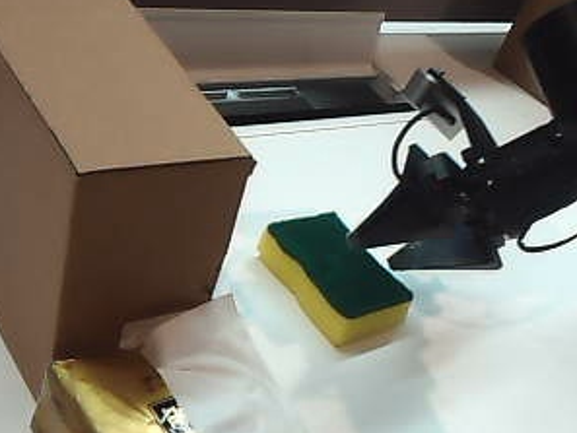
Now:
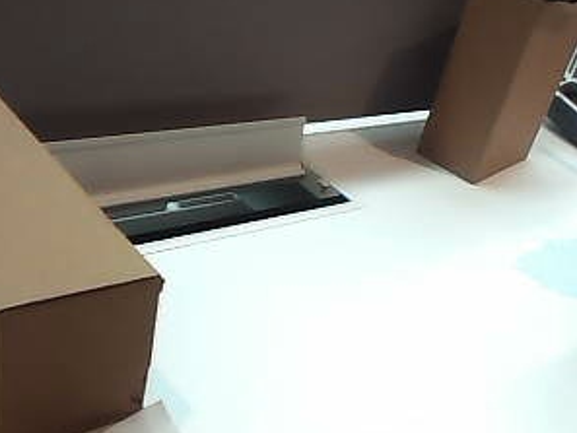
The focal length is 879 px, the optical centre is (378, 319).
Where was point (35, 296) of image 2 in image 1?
[122, 162]
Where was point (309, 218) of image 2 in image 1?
[377, 123]
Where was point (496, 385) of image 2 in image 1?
[562, 319]
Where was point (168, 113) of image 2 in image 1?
out of view
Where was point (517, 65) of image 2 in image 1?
out of view
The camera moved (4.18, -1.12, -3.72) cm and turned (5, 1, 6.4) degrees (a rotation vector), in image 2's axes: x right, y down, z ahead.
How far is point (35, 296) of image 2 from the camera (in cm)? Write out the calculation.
Same point in image 1: (122, 162)
Lens distortion: small
With the camera's turn undone = (122, 162) rotated by (-5, -1, -6.4) degrees = (96, 269)
Disparity in x = 96 - 35 = 61 px
Pixels from centre = 96 - 378 = -282 px
Depth = (focal length * move right - pixels from centre * move ahead) / disparity = (879 * 4.18 - (-282) * (-3.72)) / 61 = (3674.22 - 1049.04) / 61 = 2625.18 / 61 = 43.0 cm
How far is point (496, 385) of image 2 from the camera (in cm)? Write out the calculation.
Same point in image 1: (562, 319)
Lens distortion: small
With the camera's turn undone = (562, 319) rotated by (-5, -1, -6.4) degrees = (550, 376)
Disparity in x = 550 - 496 = 54 px
Pixels from centre = 550 - 378 = 172 px
Depth = (focal length * move right - pixels from centre * move ahead) / disparity = (879 * 4.18 - 172 * (-3.72)) / 54 = (3674.22 - (-639.84)) / 54 = 4314.06 / 54 = 79.9 cm
